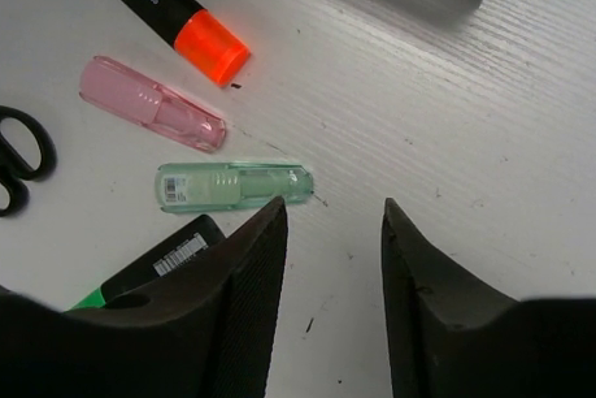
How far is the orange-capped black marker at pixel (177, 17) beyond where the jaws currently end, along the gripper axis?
5.5 inches

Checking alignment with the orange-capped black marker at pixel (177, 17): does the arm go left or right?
left

